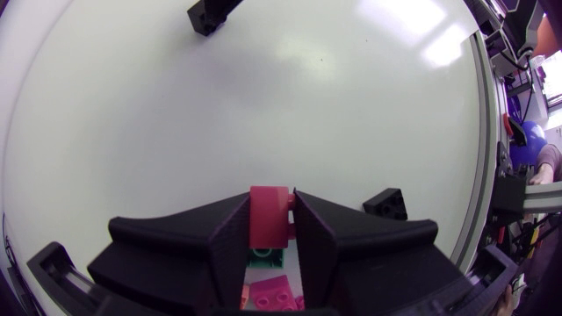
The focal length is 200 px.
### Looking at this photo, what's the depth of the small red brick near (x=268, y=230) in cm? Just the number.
11.0

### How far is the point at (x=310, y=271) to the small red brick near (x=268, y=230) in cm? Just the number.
4.2

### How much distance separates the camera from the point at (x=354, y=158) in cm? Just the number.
16.1

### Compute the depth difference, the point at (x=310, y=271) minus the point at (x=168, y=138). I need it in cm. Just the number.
-8.2

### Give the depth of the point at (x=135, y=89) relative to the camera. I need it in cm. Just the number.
16.0

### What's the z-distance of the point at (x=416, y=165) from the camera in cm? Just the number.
16.4

